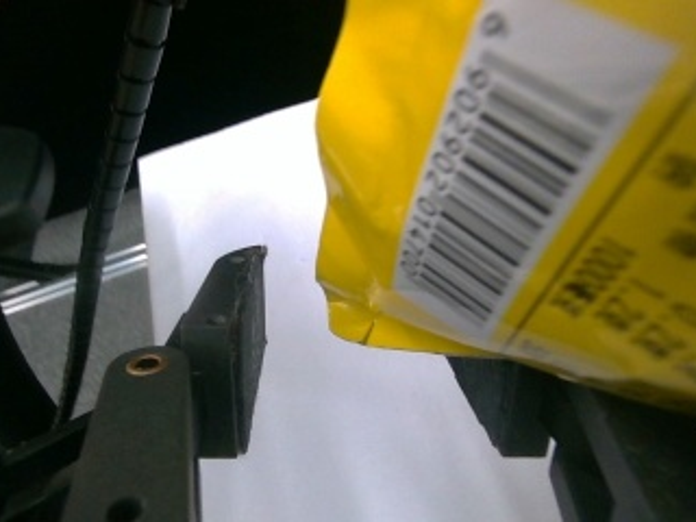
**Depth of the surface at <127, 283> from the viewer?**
111.9 centimeters

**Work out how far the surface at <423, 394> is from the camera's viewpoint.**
20.6 centimeters

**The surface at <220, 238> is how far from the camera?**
28.0 centimeters

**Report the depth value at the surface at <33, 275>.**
111.5 centimeters

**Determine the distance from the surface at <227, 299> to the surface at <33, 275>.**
127.9 centimeters

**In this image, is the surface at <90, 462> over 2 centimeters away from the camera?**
Yep

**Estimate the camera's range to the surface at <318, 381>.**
21.6 centimeters

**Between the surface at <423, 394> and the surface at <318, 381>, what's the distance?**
4.7 centimeters

